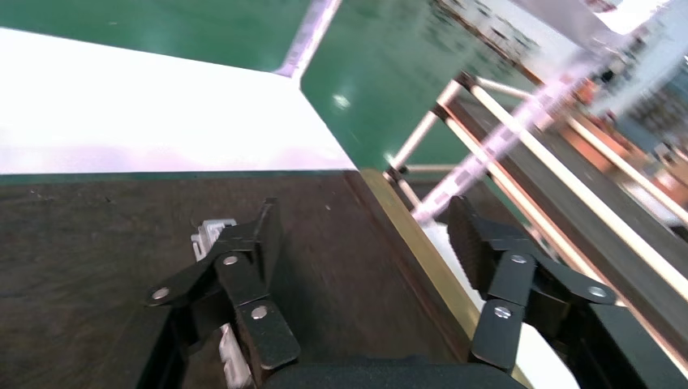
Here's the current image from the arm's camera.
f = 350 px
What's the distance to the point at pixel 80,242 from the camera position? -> 24 centimeters
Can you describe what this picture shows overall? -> Two black gripper fingers reach over a dark brown surface, with a crumpled-looking whitish item partly hidden behind the left one. A bright white panel and a shiny green floor lie beyond. On the right, a pale tubular frame stands in front of a blurry, cluttered background.
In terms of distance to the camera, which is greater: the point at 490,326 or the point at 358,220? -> the point at 358,220
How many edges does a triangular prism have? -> Nine edges
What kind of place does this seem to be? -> An indoor workspace or workshop
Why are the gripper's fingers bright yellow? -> They aren't yellow; the gripper's fingers are black.
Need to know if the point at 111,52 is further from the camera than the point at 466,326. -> yes
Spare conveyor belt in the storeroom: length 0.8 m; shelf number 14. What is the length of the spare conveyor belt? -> 0.8 m
